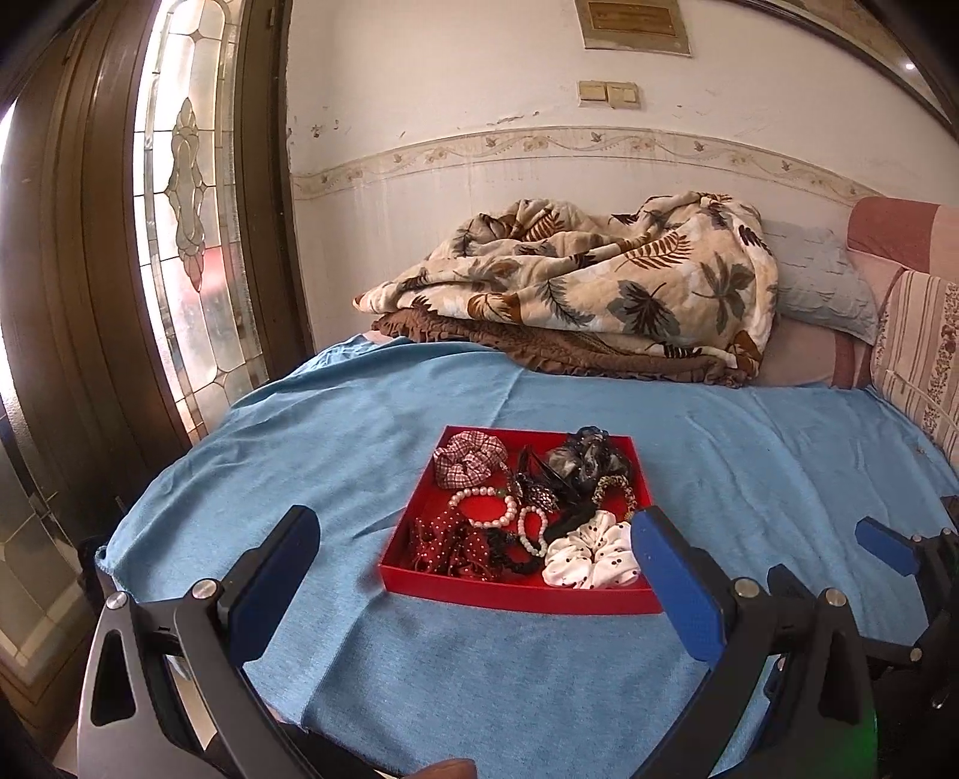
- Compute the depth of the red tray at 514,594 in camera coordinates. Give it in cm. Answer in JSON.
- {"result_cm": 25.2}
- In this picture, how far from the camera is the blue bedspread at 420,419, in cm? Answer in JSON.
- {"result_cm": 56.7}
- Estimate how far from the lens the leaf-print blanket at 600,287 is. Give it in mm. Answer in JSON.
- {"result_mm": 650}
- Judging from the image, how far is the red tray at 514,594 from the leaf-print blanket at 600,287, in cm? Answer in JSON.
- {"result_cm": 58.0}
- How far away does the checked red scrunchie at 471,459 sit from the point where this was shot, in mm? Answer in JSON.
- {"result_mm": 402}
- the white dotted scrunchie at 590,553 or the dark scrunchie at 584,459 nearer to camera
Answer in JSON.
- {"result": "white dotted scrunchie"}
